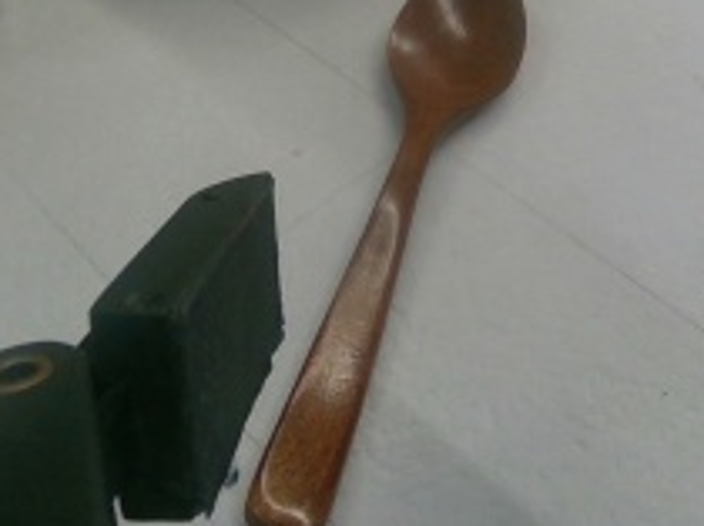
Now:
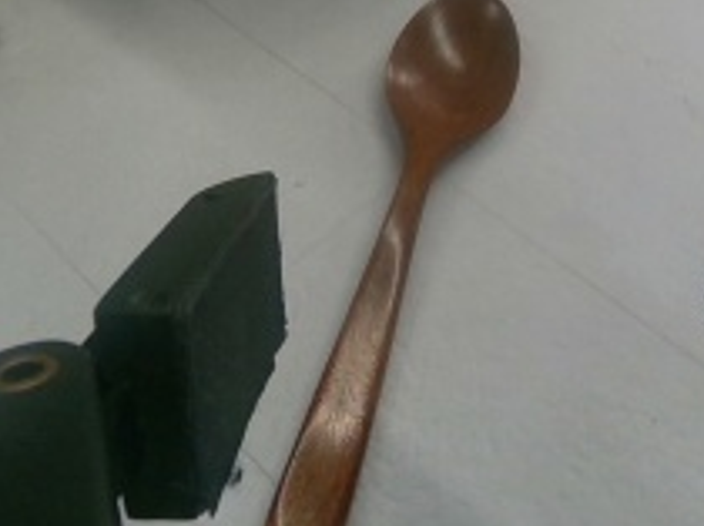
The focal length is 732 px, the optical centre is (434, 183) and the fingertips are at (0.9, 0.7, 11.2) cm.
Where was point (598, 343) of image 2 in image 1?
[604, 314]
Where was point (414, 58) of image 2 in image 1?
[417, 28]
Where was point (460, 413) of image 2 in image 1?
[459, 382]
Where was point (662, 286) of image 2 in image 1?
[671, 258]
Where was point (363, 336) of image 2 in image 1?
[359, 301]
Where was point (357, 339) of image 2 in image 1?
[353, 303]
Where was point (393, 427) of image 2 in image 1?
[389, 395]
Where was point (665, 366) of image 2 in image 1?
[675, 339]
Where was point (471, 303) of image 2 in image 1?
[471, 272]
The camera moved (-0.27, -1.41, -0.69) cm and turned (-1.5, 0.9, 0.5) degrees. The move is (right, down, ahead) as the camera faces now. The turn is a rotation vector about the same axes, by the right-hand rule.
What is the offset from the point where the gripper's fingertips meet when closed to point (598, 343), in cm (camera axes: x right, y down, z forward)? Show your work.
In image 1: (604, 314)
Lens distortion: small
Corrected for the turn = (604, 314) rotated by (1.5, -0.9, -0.5) degrees = (592, 292)
Shift in y = 292 − 343 = -51 px
Pixels from centre = 292 − 183 = 109 px
Depth = (focal length × move down − pixels from centre × move ahead) ÷ shift = (732 × (-1.41) − 109 × (-0.69)) ÷ (-51) = (-1032.12 − (-75.21)) ÷ (-51) = -956.91 ÷ (-51) = 18.8 cm
Right of the camera = (x − centre x) × depth ÷ focal length = (598 − 434) × 18.8 ÷ 732 = 4.2 cm
Down from the camera = (y − centre y) × depth ÷ focal length = (343 − 183) × 18.8 ÷ 732 = 4.1 cm
Offset = (right, down, depth) − fingertips = (4.2, 4.1, 18.8) − (0.9, 0.7, 11.2) = (3.3, 3.4, 7.6) cm
Would closing now pinch that exact spot? no
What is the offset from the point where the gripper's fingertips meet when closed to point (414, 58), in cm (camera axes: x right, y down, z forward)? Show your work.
In image 1: (417, 28)
Lens distortion: small
Corrected for the turn = (417, 28) rotated by (1.5, -0.9, -0.5) degrees = (404, 8)
Shift in y = 8 − 58 = -50 px
Pixels from centre = 8 − 183 = -175 px
Depth = (focal length × move down − pixels from centre × move ahead) ÷ shift = (732 × (-1.41) − (-175) × (-0.69)) ÷ (-50) = (-1032.12 − 120.75) ÷ (-50) = -1152.87 ÷ (-50) = 23.1 cm
Right of the camera = (x − centre x) × depth ÷ focal length = (414 − 434) × 23.1 ÷ 732 = -0.6 cm
Down from the camera = (y − centre y) × depth ÷ focal length = (58 − 183) × 23.1 ÷ 732 = -3.9 cm
Offset = (right, down, depth) − fingertips = (-0.6, -3.9, 23.1) − (0.9, 0.7, 11.2) = (-1.5, -4.6, 11.9) cm
Would closing now pinch that exact spot? no
